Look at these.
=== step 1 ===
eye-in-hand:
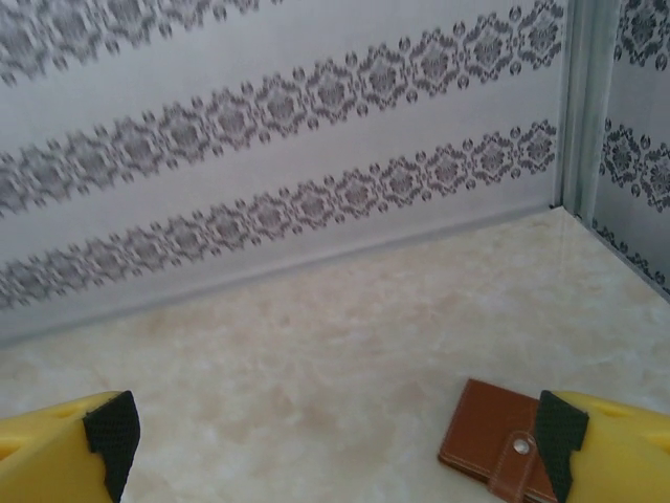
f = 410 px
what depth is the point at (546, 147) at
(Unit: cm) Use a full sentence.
In camera coordinates, the point at (546, 147) has a depth of 52 centimeters.
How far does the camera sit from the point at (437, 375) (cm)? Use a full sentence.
Along the camera's viewing axis, the point at (437, 375) is 37 centimeters out.
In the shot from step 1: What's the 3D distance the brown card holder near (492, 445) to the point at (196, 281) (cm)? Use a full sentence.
The brown card holder near (492, 445) and the point at (196, 281) sit about 44 centimeters from each other.
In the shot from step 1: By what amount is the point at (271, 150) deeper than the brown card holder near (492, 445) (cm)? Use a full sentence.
Behind the brown card holder near (492, 445), at a greater camera distance, sits the point at (271, 150), by 20 centimeters.
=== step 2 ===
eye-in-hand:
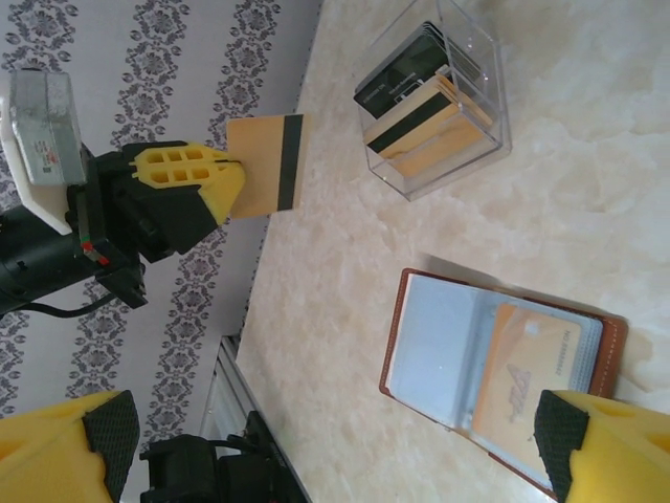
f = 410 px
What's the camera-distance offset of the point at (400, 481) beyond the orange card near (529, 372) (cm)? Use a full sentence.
From the camera, the point at (400, 481) is more distant than the orange card near (529, 372) by 9 centimeters.
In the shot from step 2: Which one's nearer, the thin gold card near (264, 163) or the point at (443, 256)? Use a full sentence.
Comparing the thin gold card near (264, 163) and the point at (443, 256), the smaller distance from the camera belongs to the thin gold card near (264, 163).
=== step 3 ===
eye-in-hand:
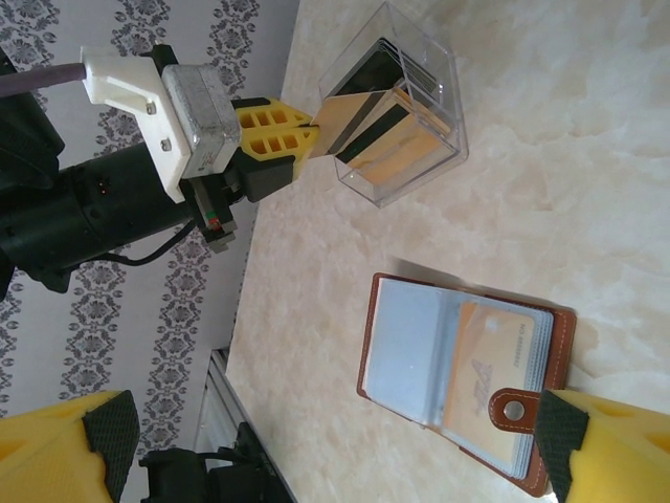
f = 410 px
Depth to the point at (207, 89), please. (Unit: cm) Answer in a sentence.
The distance from the camera to the point at (207, 89) comes out to 19 centimeters.
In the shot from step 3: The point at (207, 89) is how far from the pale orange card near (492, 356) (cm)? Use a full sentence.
Measured in 3D, the distance from the pale orange card near (492, 356) to the point at (207, 89) is 22 centimeters.
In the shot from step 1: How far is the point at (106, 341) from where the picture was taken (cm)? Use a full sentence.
The z-distance from the camera to the point at (106, 341) is 54 centimeters.
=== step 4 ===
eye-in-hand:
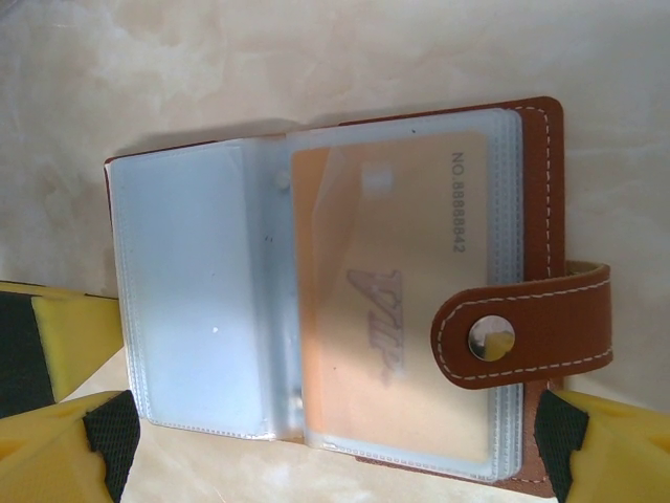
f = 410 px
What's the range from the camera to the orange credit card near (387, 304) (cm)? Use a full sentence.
The z-distance from the camera to the orange credit card near (387, 304) is 11 centimeters.
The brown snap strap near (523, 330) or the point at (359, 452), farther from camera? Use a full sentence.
Of the brown snap strap near (523, 330) and the point at (359, 452), the one farther from the camera is the point at (359, 452).
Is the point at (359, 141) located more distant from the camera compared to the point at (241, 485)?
nope
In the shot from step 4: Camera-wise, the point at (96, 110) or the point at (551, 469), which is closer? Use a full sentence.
For the point at (96, 110) versus the point at (551, 469), closer to the camera is the point at (551, 469).
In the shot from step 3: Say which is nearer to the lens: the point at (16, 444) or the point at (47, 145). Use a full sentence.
Comparing the point at (16, 444) and the point at (47, 145), the smaller distance from the camera belongs to the point at (16, 444).
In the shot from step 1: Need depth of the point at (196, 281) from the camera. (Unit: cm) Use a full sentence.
Looking through the camera, the point at (196, 281) is about 59 centimeters away.
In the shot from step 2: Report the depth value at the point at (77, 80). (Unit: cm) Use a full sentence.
The distance from the camera to the point at (77, 80) is 57 centimeters.
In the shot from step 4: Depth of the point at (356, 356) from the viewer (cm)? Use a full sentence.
The photo places the point at (356, 356) at a depth of 11 centimeters.
